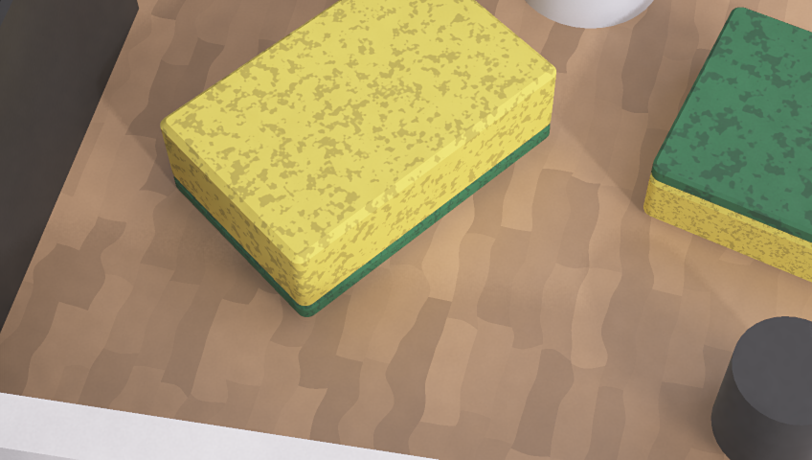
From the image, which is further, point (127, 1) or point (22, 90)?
point (127, 1)

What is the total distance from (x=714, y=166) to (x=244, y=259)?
0.14m

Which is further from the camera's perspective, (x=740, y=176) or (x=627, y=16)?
(x=627, y=16)

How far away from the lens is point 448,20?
1.488 feet

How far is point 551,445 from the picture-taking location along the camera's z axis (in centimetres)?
41.5

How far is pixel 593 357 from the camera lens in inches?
16.92

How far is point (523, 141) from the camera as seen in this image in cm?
45.9

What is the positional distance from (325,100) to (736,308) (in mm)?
136

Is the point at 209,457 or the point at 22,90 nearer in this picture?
the point at 209,457

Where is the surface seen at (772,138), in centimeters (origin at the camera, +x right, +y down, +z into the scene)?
(10.8, -2.7, 43.8)

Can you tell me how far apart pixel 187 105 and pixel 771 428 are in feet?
0.62

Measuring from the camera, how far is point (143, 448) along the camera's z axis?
33.6 cm

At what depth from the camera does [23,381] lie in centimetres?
42.8

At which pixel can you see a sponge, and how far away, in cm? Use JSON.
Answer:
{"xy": [357, 137], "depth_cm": 43.1}

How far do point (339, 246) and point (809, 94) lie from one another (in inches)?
5.91

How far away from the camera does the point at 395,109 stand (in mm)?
436

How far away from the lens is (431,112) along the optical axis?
1.427ft

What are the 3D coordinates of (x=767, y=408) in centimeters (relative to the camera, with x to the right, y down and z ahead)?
(9.3, 4.6, 38.3)
